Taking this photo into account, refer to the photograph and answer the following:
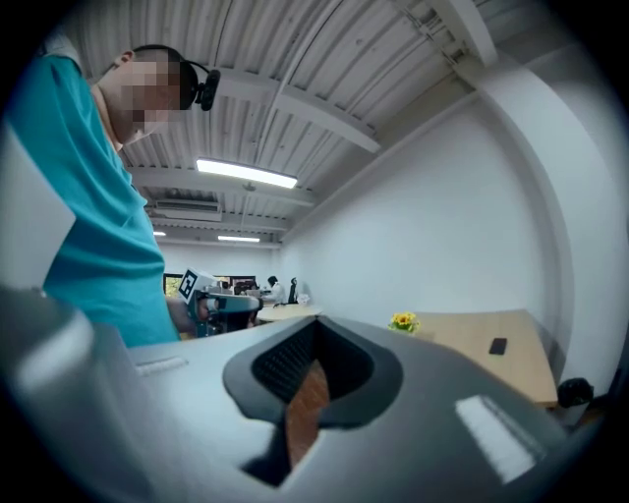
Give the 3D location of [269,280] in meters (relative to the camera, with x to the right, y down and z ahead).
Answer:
(-1.086, 0.796, 3.310)

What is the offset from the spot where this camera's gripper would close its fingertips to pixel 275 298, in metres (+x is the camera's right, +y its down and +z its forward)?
(-0.883, 1.082, 2.967)

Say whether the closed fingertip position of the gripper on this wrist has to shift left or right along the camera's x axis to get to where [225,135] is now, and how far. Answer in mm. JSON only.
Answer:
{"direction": "left", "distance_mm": 1198}

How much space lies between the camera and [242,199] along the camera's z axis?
314.7 centimetres

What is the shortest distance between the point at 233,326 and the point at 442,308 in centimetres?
161.0

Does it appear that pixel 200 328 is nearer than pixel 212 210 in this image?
Yes

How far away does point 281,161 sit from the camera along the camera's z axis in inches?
84.47

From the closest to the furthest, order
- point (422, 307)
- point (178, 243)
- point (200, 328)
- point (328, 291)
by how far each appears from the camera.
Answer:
point (200, 328) → point (422, 307) → point (328, 291) → point (178, 243)

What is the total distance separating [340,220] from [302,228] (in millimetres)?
1483

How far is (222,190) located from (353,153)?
7.113ft

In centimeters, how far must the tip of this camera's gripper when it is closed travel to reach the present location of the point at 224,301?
20.6

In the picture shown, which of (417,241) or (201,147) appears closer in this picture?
(417,241)

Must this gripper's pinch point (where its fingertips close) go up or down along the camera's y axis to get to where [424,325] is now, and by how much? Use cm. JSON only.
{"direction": "down", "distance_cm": 54.4}

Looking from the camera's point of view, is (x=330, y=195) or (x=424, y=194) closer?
(x=424, y=194)

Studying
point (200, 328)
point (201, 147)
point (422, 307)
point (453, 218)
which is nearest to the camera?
point (200, 328)

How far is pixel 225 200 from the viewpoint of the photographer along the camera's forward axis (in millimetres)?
3089

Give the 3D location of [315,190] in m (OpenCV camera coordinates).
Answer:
(-0.008, -1.163, 2.938)

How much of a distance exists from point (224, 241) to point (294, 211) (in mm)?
2642

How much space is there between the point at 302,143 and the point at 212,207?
2392 mm

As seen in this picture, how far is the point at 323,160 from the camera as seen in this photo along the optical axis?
7.198ft

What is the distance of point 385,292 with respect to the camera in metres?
1.644

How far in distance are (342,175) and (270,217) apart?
2671 millimetres

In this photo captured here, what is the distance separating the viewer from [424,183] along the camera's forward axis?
4.145 ft

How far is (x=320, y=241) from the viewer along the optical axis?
2971 millimetres

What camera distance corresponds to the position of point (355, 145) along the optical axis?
6.212 feet

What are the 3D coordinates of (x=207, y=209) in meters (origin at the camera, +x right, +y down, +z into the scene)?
(-2.389, -0.808, 2.783)

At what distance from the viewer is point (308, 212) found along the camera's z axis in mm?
3247
